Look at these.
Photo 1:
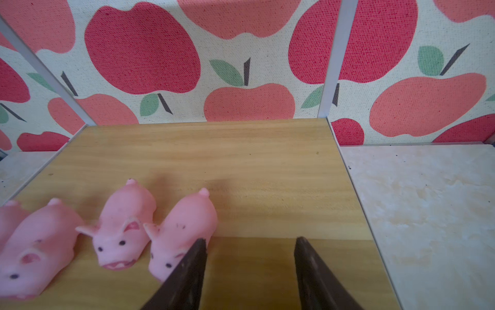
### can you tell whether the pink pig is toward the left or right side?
left

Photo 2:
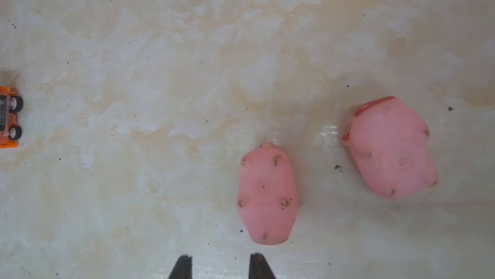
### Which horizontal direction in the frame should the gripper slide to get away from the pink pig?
left

